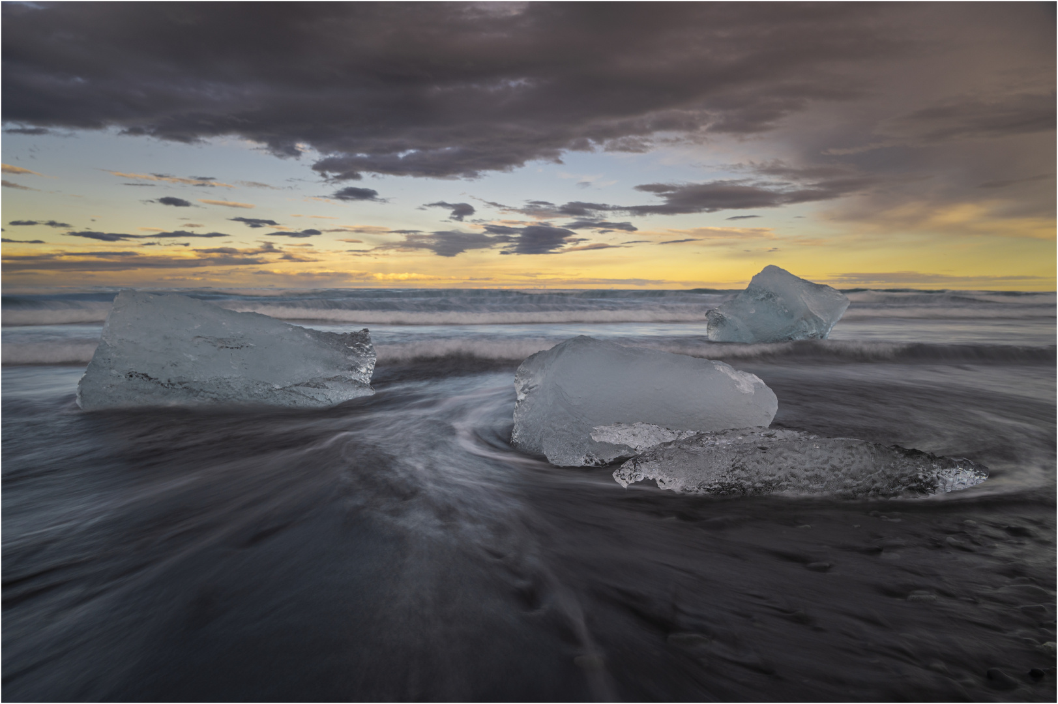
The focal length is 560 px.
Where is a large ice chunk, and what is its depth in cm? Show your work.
Location: (794, 466)
Endpoints: (620, 466), (985, 472)
Size in pixels = √((985 - 620)² + (472 - 466)²) = 365 px
Actual size ≈ 160.0 cm
Distance from the camera = focal length × actual size / size in pixels = 560 × 160.0 / 365 = 245.5 cm
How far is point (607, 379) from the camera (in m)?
3.076
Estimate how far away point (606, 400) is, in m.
3.012
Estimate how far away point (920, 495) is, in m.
2.415
